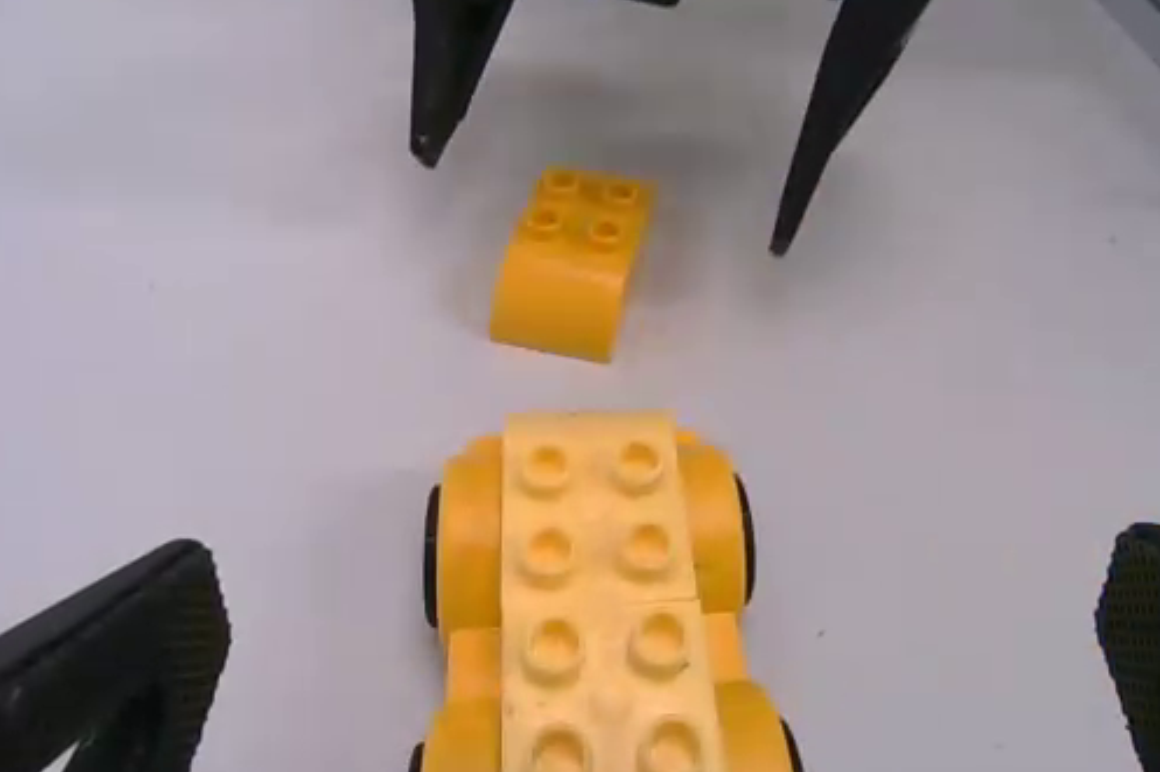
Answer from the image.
Quick one: depth of the yellow cab block near (580,232)? Roughly is fine.
Roughly 24 centimeters.
What's the yellow cab block near (580,232)'s width? Roughly is fine.
I'd estimate 3 centimeters.
